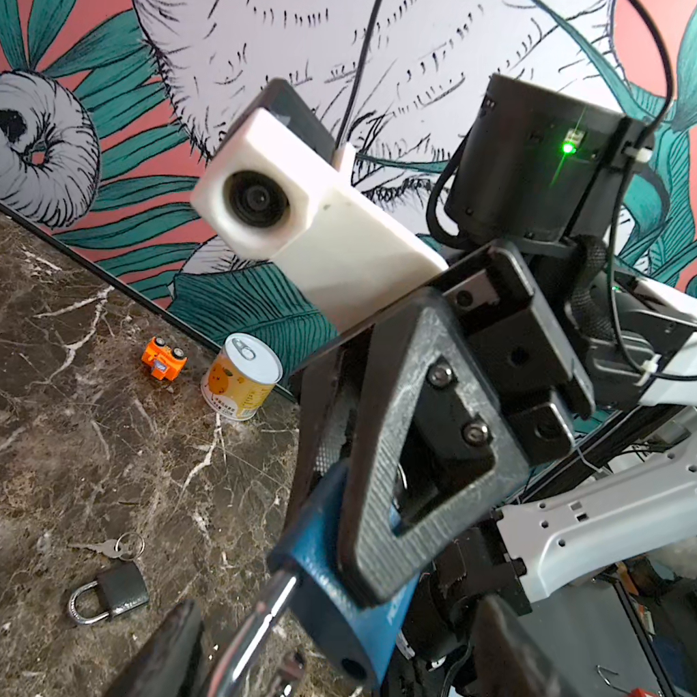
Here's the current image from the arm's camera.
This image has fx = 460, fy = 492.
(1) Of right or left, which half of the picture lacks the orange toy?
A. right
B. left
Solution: A
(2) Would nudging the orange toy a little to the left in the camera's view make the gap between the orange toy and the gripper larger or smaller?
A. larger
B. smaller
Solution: A
